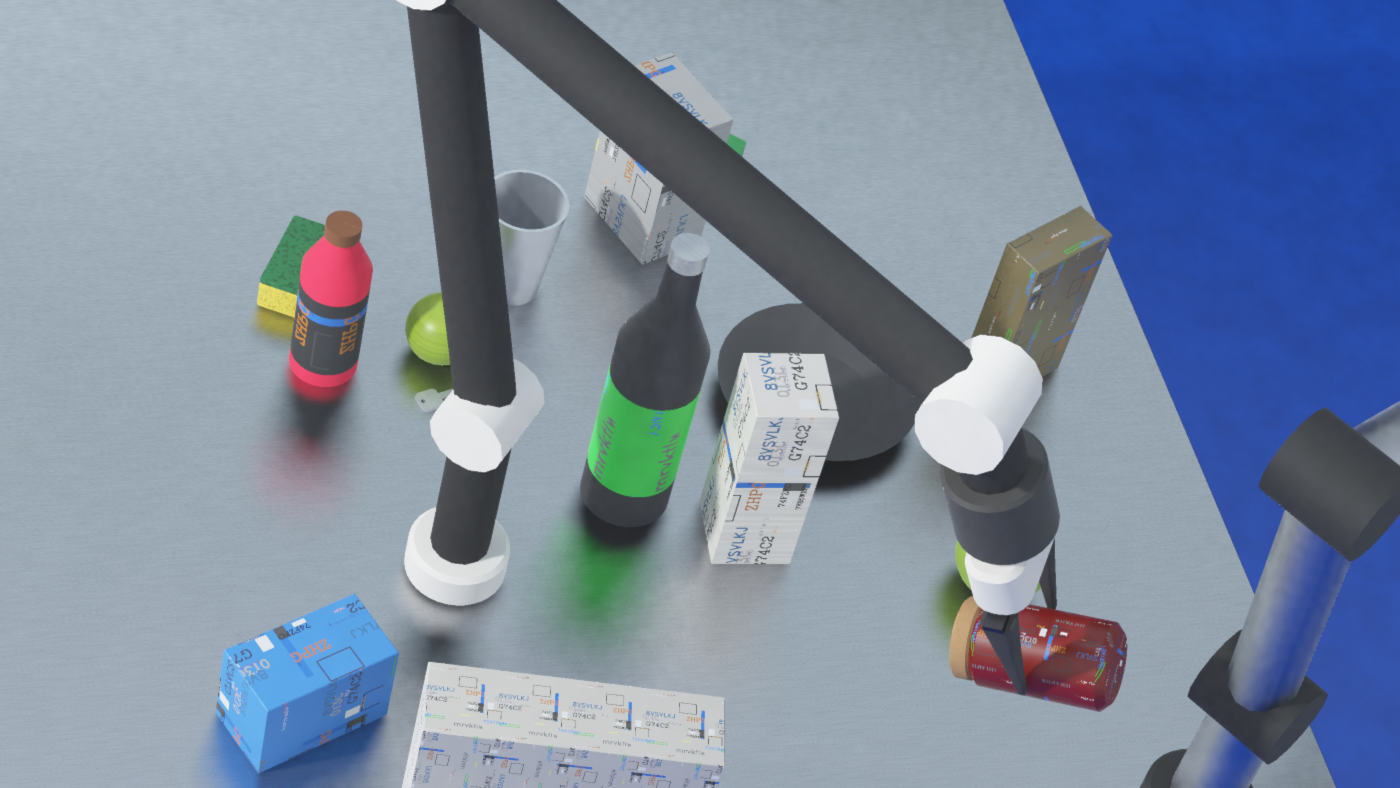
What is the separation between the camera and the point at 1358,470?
214.2 centimetres

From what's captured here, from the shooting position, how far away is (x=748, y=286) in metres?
2.877

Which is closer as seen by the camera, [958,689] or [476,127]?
[476,127]

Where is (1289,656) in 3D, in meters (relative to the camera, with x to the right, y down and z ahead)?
(0.431, 0.192, 2.334)

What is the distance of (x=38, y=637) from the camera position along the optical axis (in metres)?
2.481

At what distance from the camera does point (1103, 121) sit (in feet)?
13.225

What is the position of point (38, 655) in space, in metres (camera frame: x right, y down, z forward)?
(-0.512, 0.202, 2.470)

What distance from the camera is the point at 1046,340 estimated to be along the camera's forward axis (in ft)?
9.245

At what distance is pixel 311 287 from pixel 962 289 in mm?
637

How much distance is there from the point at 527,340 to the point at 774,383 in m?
0.321

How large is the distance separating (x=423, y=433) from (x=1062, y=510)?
55.7cm

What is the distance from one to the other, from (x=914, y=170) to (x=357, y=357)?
61.1cm

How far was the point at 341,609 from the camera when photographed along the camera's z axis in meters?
2.451

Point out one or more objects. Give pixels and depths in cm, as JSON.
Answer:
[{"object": "key", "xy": [431, 399], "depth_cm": 271.3}]

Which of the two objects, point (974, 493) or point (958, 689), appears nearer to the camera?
point (974, 493)

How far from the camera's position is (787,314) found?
283.4 cm

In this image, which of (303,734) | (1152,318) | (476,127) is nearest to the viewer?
(476,127)

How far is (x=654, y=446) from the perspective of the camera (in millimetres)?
2589
